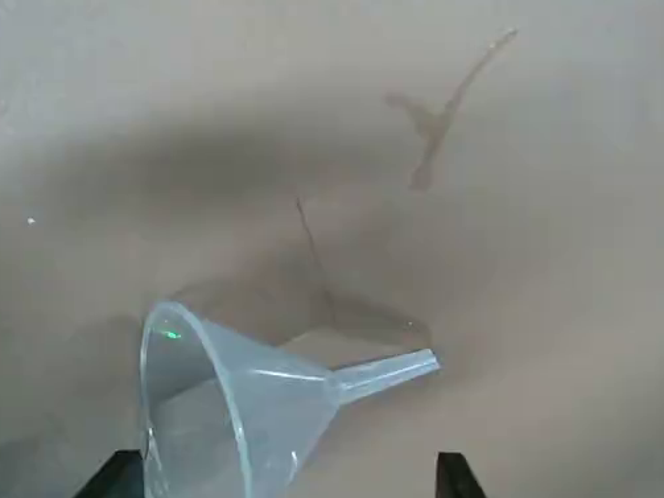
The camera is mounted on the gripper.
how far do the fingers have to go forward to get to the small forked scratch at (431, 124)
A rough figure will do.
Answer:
That'd be 6 cm.
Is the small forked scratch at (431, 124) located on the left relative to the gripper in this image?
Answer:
No.
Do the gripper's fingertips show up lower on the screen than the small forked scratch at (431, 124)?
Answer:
Yes.
